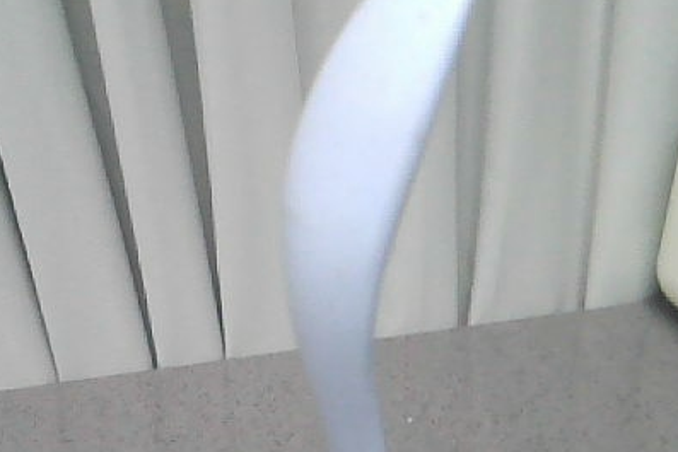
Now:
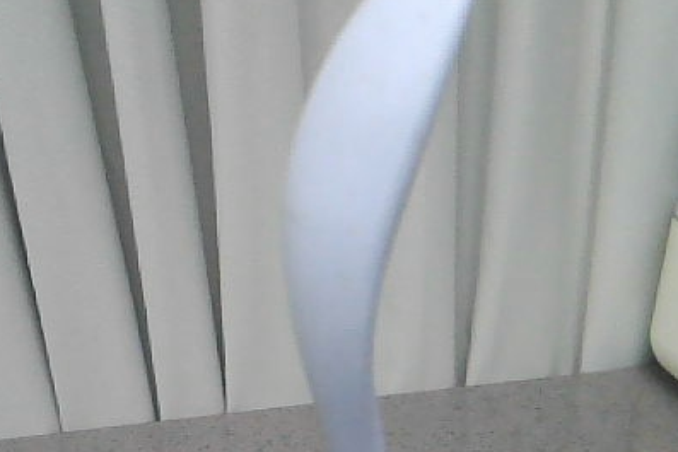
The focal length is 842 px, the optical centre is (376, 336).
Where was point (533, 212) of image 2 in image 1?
[536, 142]
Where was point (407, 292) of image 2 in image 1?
[406, 230]
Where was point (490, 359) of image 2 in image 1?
[493, 297]
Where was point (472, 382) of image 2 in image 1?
[474, 322]
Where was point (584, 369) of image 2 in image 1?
[589, 304]
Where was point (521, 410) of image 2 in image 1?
[525, 347]
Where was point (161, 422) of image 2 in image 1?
[159, 369]
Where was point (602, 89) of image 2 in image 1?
[606, 8]
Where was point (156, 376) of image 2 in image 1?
[151, 323]
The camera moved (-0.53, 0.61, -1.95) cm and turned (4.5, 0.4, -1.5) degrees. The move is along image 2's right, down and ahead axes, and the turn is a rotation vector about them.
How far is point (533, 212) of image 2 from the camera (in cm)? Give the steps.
Same point in image 1: (536, 142)
Lens distortion: small
With the camera's turn undone = (536, 142) rotated by (-4.5, -0.4, 1.5) degrees = (532, 215)
Shift in y = 215 - 212 = 3 px, too small to triangulate
Depth ≈ 78.6 cm
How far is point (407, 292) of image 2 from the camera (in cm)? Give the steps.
Same point in image 1: (406, 230)
Lens distortion: small
With the camera's turn undone = (406, 230) rotated by (-4.5, -0.4, 1.5) degrees = (402, 297)
Shift in x = 402 - 407 = -5 px, too small to triangulate
Depth ≈ 78.6 cm
